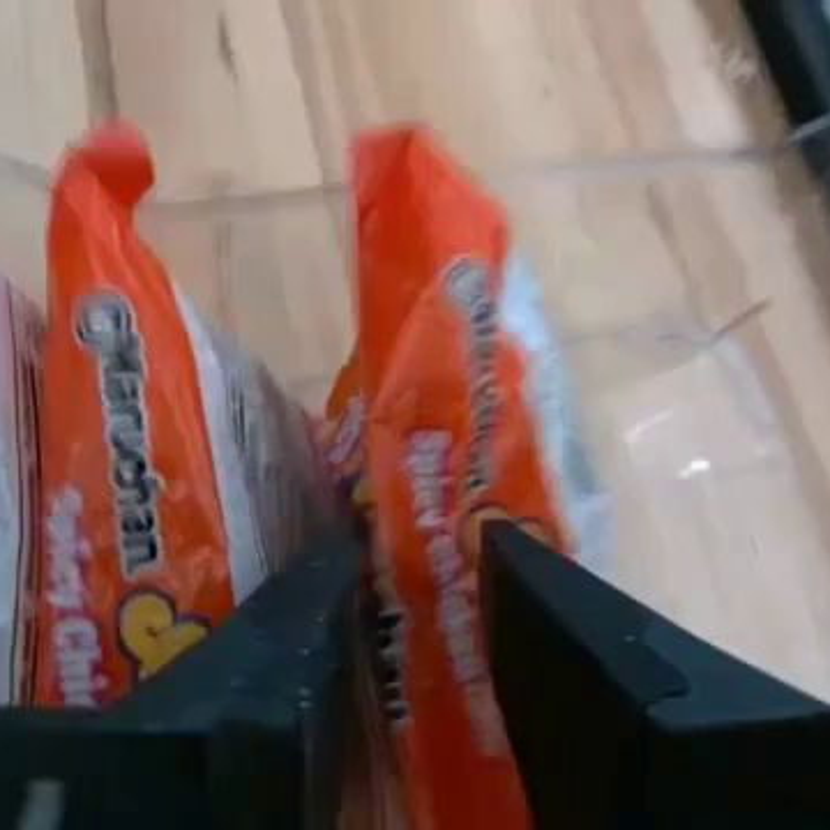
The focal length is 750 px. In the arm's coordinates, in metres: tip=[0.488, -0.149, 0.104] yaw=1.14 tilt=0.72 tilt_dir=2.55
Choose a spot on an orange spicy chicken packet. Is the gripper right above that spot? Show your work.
Orange spicy chicken packet: pixel (476, 453)
Spot straight below the gripper: (425, 545)
Error right in the picture ≈ 0.006 m
Error up in the picture ≈ 0.013 m
Picture right, in the arm's axes = (cos(yaw), sin(yaw)) = (cos(1.14), sin(1.14)) = (0.418, 0.909)
Picture up, in the arm's axes = (-sin(yaw), cos(yaw)) = (-0.909, 0.418)
Move = error right × picture right + error up × picture up = 0.006 × (0.418, 0.909) + 0.013 × (-0.909, 0.418) = (-0.009, 0.011) m
Goal = tip + move = (0.488, -0.149) + (-0.009, 0.011) = (0.479, -0.138) m
Length of the move = √((-0.009)² + 0.011²) = 0.014 m
Lined up (within 0.02 m)? 0.014 < 0.02, so yes
